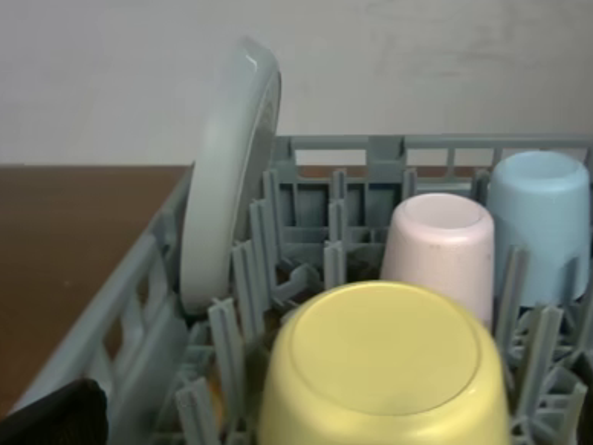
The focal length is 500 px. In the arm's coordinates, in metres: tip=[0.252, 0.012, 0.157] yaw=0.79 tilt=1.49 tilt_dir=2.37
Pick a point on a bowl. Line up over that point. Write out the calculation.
Bowl: pixel (382, 387)
Spot straight below the gripper: below the picture
Error right in the picture ≈ 0.014 m
Error up in the picture ≈ 0.069 m
Picture right, in the arm's axes = (cos(yaw), sin(yaw)) = (cos(0.79), sin(0.79)) = (0.704, 0.710)
Picture up, in the arm's axes = (-sin(yaw), cos(yaw)) = (-0.710, 0.704)
Move = error right * picture right + error up * picture up = 0.014 * (0.704, 0.710) + 0.069 * (-0.710, 0.704) = (-0.039, 0.059) m
Target = tip + move = (0.252, 0.012) + (-0.039, 0.059) = (0.213, 0.071) m
Length of the move = sqrt((-0.039)^2 + 0.059^2) = 0.071 m
Lined up already (within 0.02 m)? 0.071 >= 0.02, so no
